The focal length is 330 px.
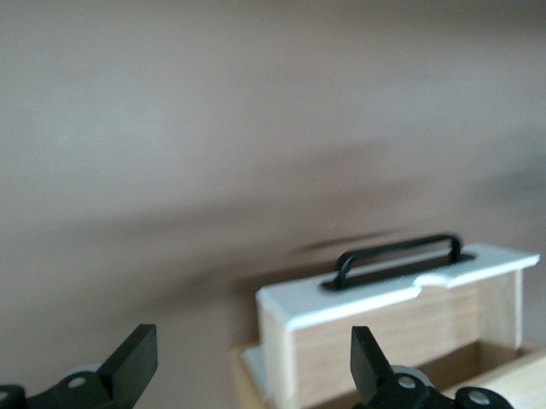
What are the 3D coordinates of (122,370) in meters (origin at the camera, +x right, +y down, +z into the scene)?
(-0.055, 0.059, 0.119)

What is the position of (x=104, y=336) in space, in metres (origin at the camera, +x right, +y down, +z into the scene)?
(-0.207, 0.155, 0.396)

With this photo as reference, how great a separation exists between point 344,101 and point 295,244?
0.219 m

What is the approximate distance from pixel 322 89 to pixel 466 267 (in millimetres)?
294

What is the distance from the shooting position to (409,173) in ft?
1.780

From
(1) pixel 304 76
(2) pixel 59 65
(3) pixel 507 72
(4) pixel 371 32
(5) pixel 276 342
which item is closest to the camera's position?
(5) pixel 276 342

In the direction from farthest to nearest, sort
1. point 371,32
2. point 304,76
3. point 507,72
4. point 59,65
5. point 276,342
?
point 507,72
point 371,32
point 304,76
point 59,65
point 276,342

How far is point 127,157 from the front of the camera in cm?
38.2

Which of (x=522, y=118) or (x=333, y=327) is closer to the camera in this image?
(x=333, y=327)

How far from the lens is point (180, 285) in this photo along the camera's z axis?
425 mm

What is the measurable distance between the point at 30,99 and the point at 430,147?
1.829 feet

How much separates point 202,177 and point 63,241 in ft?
0.564

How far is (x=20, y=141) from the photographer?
1.119ft

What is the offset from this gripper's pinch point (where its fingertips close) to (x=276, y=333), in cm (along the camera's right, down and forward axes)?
(1.1, 5.9, 15.5)

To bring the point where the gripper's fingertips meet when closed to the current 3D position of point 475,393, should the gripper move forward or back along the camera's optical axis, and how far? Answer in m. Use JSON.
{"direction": "back", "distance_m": 0.068}

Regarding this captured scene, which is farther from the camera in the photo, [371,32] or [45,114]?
[371,32]

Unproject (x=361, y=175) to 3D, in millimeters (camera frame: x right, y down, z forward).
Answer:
(131, -51, 508)

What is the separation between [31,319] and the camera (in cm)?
36.5

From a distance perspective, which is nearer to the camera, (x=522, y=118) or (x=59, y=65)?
(x=59, y=65)

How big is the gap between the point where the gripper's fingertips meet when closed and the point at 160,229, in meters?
0.278

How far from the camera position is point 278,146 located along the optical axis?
17.77 inches

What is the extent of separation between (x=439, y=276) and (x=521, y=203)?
1.508ft

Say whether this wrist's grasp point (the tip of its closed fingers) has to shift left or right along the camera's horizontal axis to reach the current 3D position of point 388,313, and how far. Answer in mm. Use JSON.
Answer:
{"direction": "right", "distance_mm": 149}

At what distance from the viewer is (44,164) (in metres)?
0.352

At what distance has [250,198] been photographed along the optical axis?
0.446 m

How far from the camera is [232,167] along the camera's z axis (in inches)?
16.97

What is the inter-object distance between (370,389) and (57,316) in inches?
15.26
